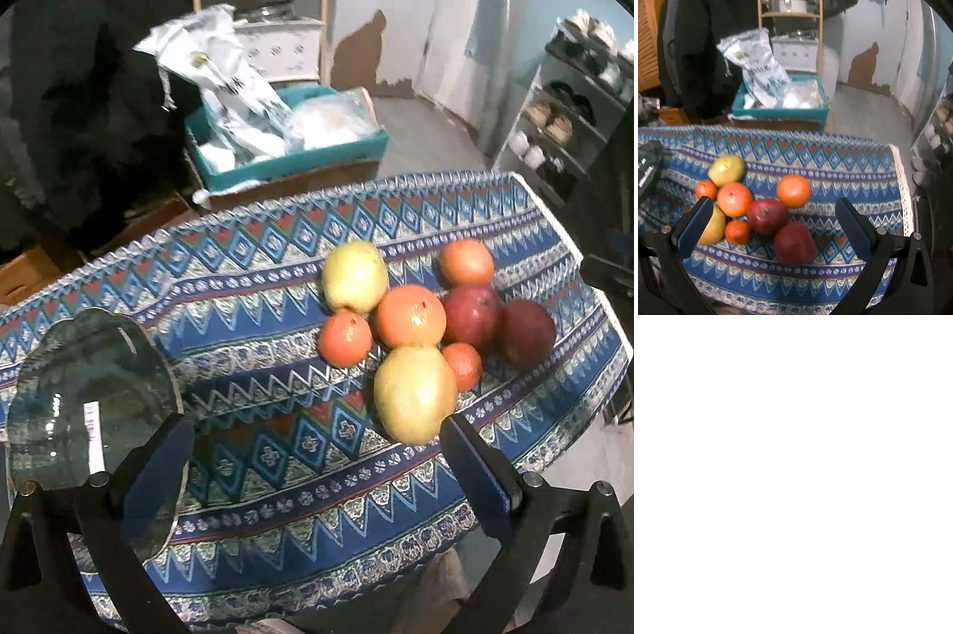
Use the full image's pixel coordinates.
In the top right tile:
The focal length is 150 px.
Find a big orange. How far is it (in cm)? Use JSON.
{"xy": [734, 199], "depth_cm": 24.9}
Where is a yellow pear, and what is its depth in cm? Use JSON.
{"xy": [712, 229], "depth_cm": 21.1}
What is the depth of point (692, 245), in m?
0.07
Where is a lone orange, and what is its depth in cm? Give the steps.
Pixel: (793, 190)
Edges: (776, 191), (810, 191)
Size in pixels = 810 - 776 = 34 px
Physical size ≈ 6.3 cm
Depth = focal length × physical size / size in pixels = 150 × 6.3 / 34 = 27.8 cm
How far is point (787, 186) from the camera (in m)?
0.26
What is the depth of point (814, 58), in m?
0.59
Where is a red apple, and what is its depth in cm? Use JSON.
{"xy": [795, 243], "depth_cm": 18.2}
